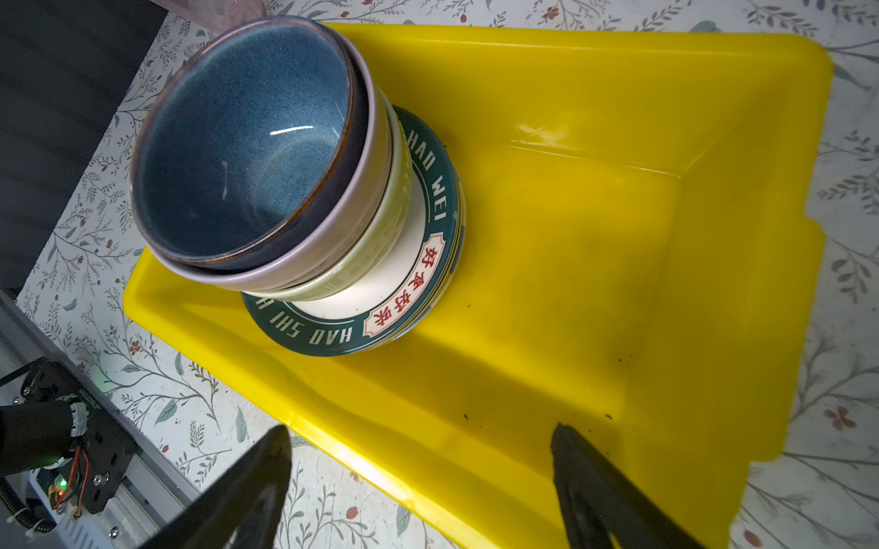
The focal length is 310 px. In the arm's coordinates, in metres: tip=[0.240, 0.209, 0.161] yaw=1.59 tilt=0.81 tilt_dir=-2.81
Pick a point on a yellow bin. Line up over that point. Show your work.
Yellow bin: at (618, 319)
Where the gripper would land: (480, 397)
Gap right in the image ≈ 0.096 m
Gap up in the image ≈ 0.049 m
Image right, in the arm's axes = (cos(yaw), sin(yaw)) = (cos(1.59), sin(1.59)) = (-0.019, 1.000)
Image up, in the arm's axes = (-sin(yaw), cos(yaw)) = (-1.000, -0.019)
Move = gap right × image right + gap up × image up = 0.096 × (-0.019, 1.000) + 0.049 × (-1.000, -0.019) = (-0.051, 0.095) m
Goal = tip + move = (0.240, 0.209) + (-0.051, 0.095) = (0.189, 0.304) m
Length of the move = √((-0.051)² + 0.095²) = 0.108 m
Lined up before moving (within 0.02 m)? 0.108 ≥ 0.02, so no
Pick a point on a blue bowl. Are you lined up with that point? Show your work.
Blue bowl: at (248, 149)
Where the gripper would land: (480, 397)
Gap right in the image ≈ -0.146 m
Gap up in the image ≈ 0.163 m
Image right, in the arm's axes = (cos(yaw), sin(yaw)) = (cos(1.59), sin(1.59)) = (-0.019, 1.000)
Image up, in the arm's axes = (-sin(yaw), cos(yaw)) = (-1.000, -0.019)
Move = gap right × image right + gap up × image up = -0.146 × (-0.019, 1.000) + 0.163 × (-1.000, -0.019) = (-0.160, -0.149) m
Goal = tip + move = (0.240, 0.209) + (-0.160, -0.149) = (0.080, 0.060) m
Length of the move = √((-0.160)² + (-0.149)²) = 0.219 m
Lined up (within 0.02 m)? 0.219 ≥ 0.02, so no
